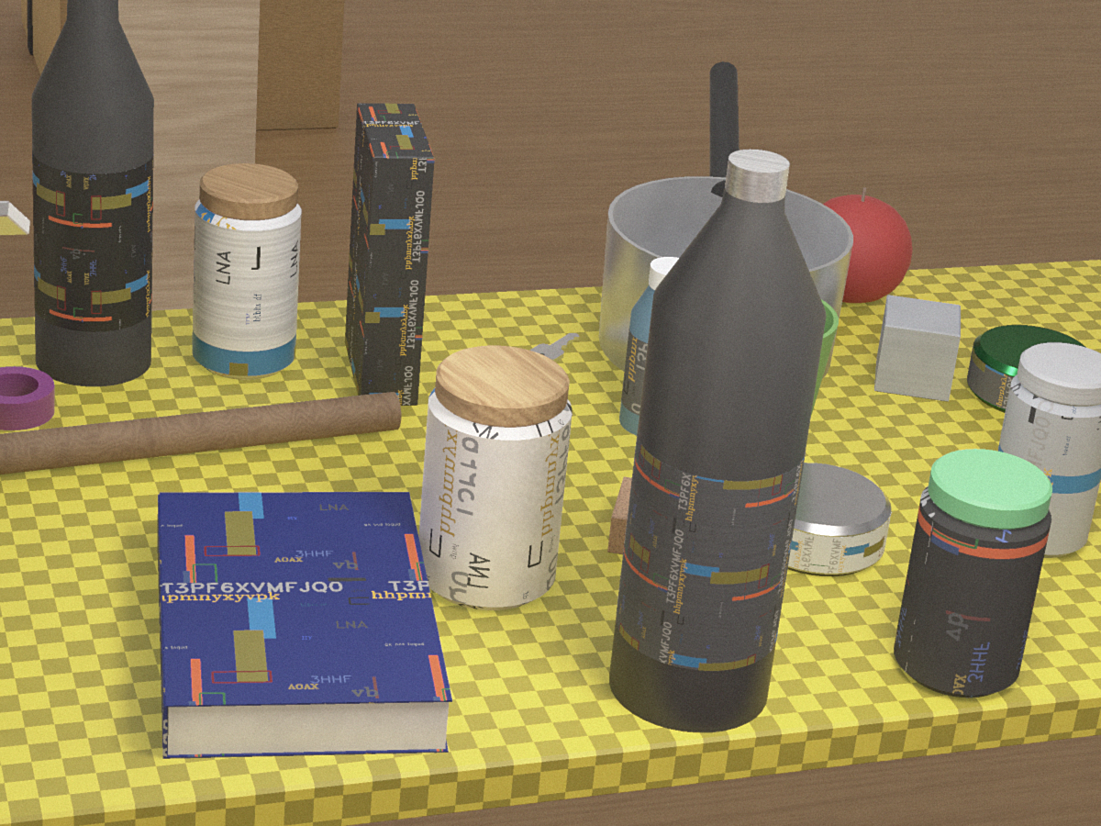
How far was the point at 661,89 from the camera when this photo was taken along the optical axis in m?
4.322

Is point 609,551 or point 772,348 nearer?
point 772,348

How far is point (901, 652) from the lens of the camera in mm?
1357

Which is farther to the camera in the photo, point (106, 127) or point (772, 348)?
point (106, 127)

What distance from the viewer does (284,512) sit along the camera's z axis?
1.398 m

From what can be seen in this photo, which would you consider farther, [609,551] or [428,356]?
[428,356]

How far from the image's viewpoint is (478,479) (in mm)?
1340

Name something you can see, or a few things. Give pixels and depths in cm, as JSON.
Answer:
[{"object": "jar", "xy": [494, 476], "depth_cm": 133.8}]

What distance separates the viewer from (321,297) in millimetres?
3441

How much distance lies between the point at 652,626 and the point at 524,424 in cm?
13.7

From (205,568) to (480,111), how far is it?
2.875 meters

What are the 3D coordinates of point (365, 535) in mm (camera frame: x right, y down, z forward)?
(-106, 70, 1383)

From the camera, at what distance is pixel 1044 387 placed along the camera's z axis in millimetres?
1441

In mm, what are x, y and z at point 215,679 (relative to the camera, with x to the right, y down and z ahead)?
(-172, 137, 1244)

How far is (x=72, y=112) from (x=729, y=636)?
1.780 feet

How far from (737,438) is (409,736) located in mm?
231

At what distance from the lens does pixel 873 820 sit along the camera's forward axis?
246.4cm

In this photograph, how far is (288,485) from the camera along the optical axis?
1492 millimetres
